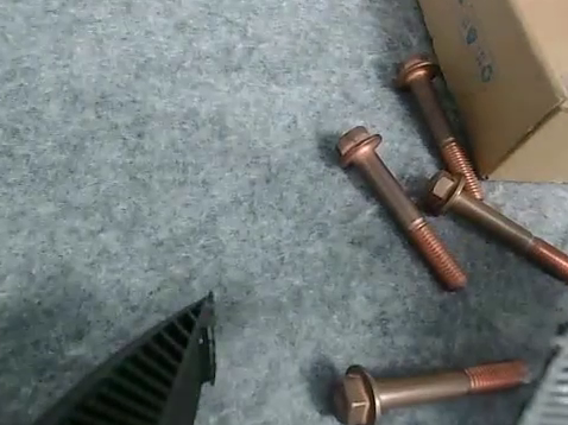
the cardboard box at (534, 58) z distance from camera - 20.8 cm.
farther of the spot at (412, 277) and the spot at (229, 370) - The spot at (412, 277).
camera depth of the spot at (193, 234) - 18.7 cm.
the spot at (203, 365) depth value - 12.1 cm.
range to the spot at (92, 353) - 15.9 cm.
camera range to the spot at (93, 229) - 17.9 cm.
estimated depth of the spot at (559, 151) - 21.9 cm.
